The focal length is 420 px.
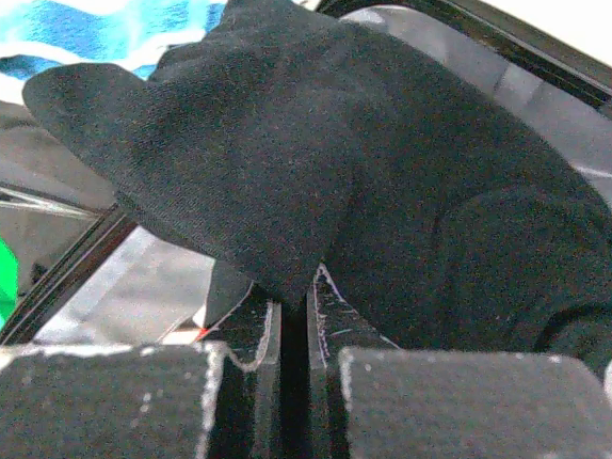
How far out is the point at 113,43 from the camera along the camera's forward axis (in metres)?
0.280

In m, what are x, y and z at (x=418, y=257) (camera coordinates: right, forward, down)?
(0.055, 0.208, 0.013)

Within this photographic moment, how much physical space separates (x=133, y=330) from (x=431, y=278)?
8.27 inches

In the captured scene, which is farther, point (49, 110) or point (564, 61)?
point (564, 61)

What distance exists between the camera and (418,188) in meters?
0.212

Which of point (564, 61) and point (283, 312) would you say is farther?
point (564, 61)

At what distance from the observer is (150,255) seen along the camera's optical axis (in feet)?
0.929

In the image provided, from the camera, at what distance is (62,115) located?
0.397ft

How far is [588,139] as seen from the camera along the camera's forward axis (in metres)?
0.273

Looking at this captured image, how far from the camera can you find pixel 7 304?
324 millimetres

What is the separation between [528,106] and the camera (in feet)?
0.925

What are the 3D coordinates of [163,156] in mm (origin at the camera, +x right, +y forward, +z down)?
(-40, 115, -21)

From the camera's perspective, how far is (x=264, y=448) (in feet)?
0.195

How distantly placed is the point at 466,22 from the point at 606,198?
6.07 inches

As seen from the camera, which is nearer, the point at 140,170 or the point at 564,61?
the point at 140,170

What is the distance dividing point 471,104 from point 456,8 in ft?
0.266

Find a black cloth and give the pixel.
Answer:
(306,146)

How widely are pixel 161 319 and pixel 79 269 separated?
0.071 meters
